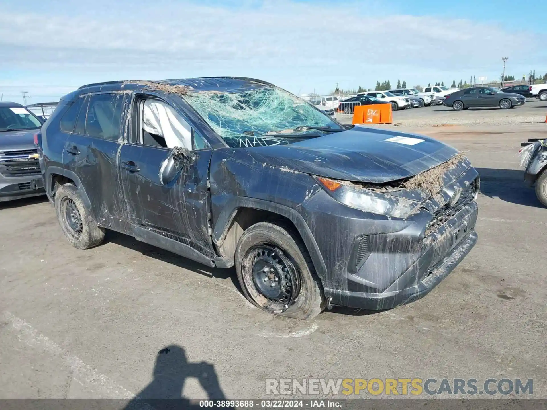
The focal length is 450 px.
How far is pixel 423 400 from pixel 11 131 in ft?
28.5

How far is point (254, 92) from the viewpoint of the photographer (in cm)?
468

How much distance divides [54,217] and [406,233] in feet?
20.1

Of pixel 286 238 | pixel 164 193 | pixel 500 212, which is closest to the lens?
pixel 286 238

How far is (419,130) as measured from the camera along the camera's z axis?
1805cm

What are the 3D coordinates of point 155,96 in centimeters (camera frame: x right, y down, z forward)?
(-111, -103, 424)

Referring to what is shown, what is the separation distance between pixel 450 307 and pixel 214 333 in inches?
75.9

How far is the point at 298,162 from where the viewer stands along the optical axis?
3227 millimetres

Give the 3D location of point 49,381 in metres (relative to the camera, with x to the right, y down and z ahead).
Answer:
(-1.53, 1.21, 3.06)

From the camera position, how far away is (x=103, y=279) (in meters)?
4.71

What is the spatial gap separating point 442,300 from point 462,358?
833 millimetres

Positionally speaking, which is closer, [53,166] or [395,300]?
[395,300]

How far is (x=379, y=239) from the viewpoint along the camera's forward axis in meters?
2.96

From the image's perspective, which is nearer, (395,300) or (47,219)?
(395,300)

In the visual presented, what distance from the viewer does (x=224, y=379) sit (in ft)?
9.72

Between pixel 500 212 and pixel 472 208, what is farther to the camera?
pixel 500 212

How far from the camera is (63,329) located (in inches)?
147

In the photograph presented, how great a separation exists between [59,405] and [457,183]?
3.31 metres

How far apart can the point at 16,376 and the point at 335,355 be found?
2.23 meters

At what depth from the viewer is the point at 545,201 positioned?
6.25 meters

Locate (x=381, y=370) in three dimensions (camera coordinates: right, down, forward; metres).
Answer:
(0.71, 1.10, 2.97)

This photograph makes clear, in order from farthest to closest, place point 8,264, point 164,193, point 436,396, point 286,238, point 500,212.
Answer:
point 500,212 → point 8,264 → point 164,193 → point 286,238 → point 436,396

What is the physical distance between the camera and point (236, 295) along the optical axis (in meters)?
4.15
